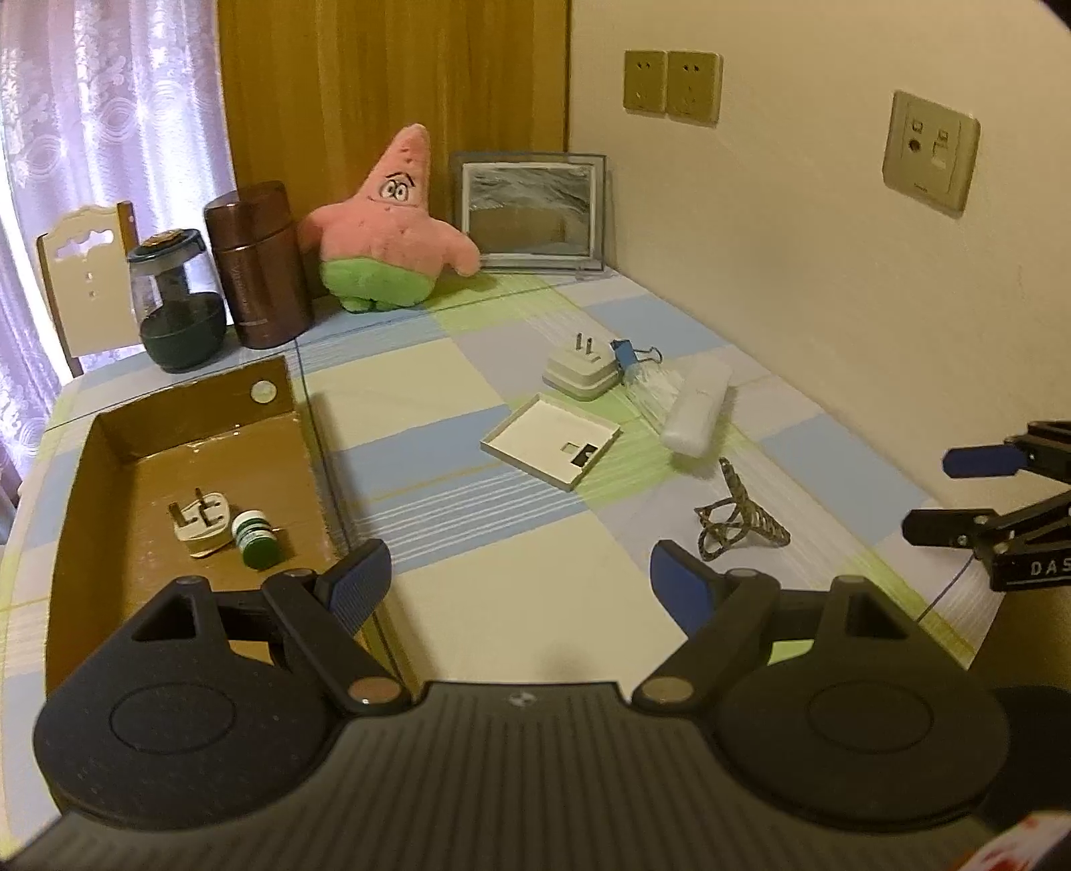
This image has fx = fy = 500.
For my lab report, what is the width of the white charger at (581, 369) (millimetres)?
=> 73 mm.
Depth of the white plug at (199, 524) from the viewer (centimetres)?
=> 31.3 cm.
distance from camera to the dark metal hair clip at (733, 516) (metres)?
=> 0.330 m.
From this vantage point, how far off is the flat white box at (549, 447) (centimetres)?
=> 41.2 cm.
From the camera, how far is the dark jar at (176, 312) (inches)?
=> 19.1 in.
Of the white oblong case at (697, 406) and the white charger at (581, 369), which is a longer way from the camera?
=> The white charger.
